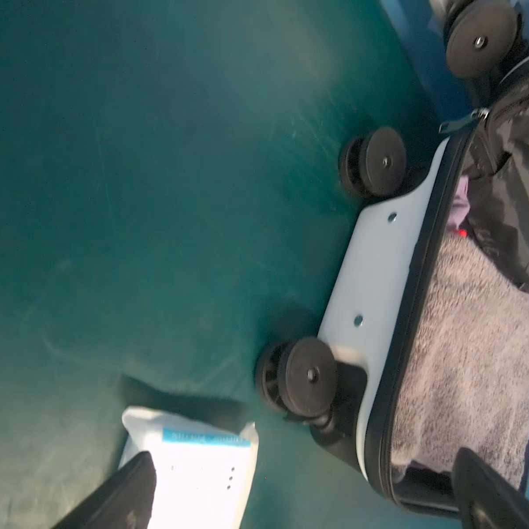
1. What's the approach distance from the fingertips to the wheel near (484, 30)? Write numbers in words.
Twenty-six centimetres
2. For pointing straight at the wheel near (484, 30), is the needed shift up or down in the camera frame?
Up
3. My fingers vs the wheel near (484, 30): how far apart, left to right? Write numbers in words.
Right: sixteen centimetres
